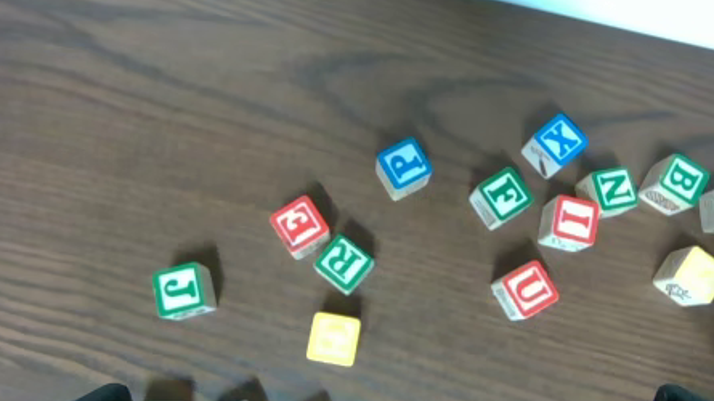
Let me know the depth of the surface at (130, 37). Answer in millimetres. That's 421 millimetres.
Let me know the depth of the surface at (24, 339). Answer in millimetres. That's 362 millimetres.
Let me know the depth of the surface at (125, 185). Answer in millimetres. That's 390 millimetres.
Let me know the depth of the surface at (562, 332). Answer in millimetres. That's 360 millimetres.
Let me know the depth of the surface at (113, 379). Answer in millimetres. That's 354 millimetres.
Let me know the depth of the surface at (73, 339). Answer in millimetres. That's 361 millimetres.
